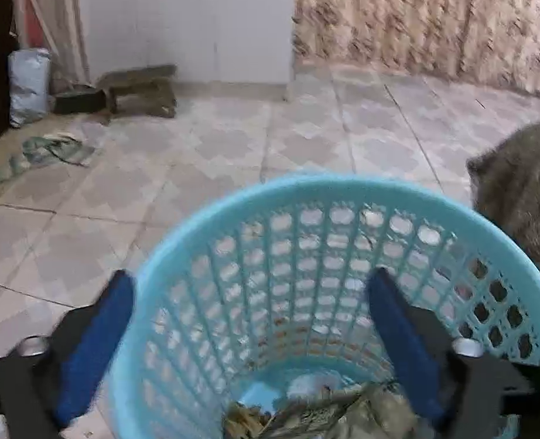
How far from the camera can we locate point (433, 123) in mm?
1492

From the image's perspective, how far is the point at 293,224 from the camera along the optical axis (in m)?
0.266

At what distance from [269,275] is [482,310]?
6.61 inches

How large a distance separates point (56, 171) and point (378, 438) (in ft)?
4.087

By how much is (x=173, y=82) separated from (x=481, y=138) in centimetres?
144.6

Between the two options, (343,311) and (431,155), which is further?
(431,155)

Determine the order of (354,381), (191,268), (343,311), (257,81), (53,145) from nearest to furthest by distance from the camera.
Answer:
(191,268), (343,311), (354,381), (53,145), (257,81)

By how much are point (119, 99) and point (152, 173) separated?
23.57 inches

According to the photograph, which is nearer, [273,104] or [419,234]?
[419,234]

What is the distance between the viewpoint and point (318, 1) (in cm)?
178.4

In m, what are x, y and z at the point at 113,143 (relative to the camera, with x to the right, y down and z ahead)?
(-0.591, -0.281, 1.263)

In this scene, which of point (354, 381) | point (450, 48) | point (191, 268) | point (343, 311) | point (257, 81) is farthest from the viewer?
point (450, 48)

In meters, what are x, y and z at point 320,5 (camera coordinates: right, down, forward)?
(0.304, -1.207, 1.798)

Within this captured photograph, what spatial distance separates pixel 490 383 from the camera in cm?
6.3

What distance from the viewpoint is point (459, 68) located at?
6.406 feet

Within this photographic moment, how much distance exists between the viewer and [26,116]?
137.4 cm

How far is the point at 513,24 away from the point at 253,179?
2.050m

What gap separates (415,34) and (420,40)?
4.8 cm

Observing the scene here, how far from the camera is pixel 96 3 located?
1.260 meters

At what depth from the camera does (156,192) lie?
1053 mm

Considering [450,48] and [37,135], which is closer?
[37,135]

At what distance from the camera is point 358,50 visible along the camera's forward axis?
77.27 inches

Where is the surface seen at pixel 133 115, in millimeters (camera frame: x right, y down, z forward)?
(-587, -439, 1434)
